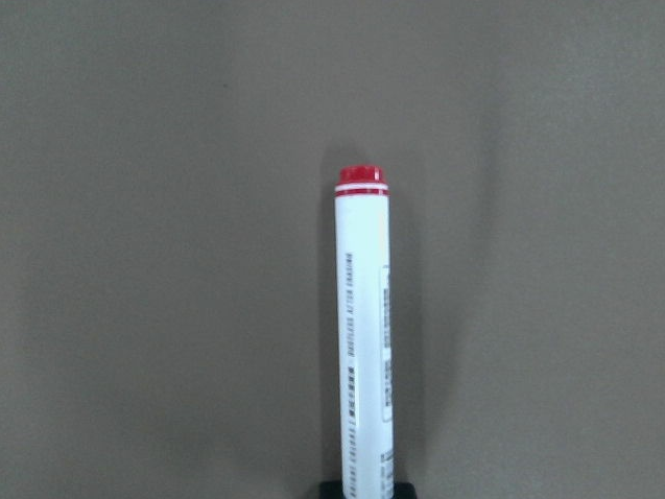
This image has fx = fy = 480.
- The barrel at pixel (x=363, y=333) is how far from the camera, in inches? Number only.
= 5.2
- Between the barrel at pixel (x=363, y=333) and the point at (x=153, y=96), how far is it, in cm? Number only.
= 9.9
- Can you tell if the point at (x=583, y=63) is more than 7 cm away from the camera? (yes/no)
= yes
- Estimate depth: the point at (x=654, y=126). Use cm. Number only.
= 15.2
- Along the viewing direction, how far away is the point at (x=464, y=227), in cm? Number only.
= 15.3
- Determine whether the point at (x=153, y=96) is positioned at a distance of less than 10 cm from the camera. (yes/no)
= no
